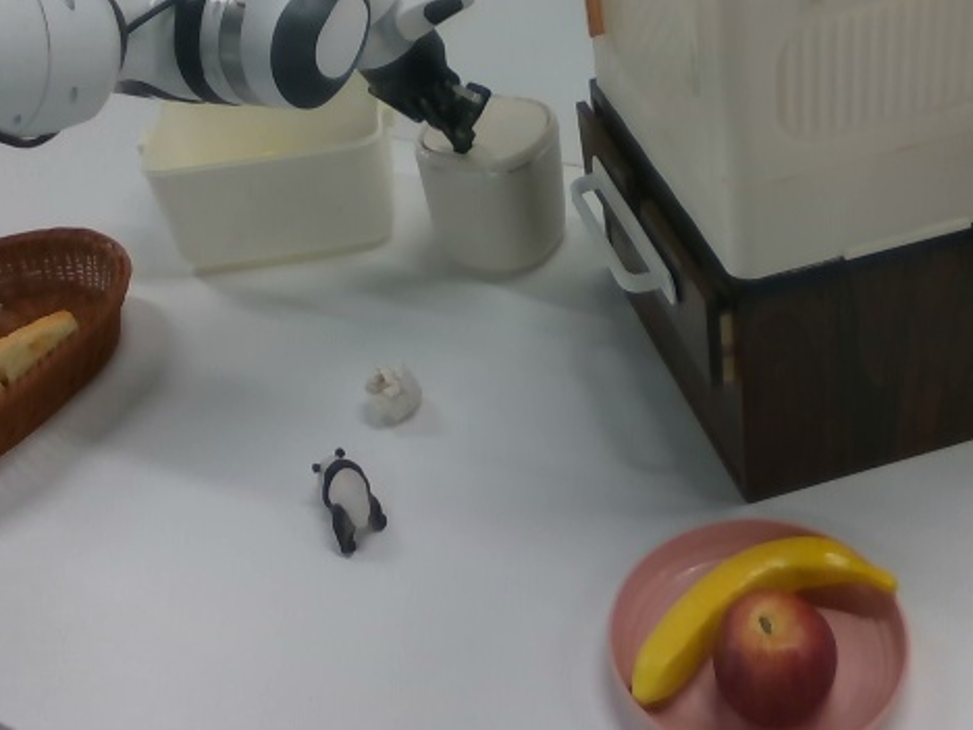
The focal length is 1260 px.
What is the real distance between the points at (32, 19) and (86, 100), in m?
0.06
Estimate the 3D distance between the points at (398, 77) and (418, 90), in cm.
2.6
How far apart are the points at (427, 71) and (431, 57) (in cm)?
1.3
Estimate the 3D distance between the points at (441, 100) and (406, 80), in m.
0.06
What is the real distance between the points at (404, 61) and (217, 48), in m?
0.18
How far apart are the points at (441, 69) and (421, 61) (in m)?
0.03
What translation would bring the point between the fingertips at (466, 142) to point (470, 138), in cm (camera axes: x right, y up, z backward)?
0.5, 0.3, 1.5
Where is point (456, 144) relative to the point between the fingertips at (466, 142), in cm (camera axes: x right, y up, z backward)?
-0.9, -0.3, 1.4
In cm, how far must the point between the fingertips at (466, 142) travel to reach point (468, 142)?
2.1
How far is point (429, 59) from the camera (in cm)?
106.1
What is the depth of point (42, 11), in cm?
69.0
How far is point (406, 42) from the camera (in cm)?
102.2
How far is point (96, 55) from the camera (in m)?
0.72
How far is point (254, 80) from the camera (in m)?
0.90
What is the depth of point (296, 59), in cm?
89.4
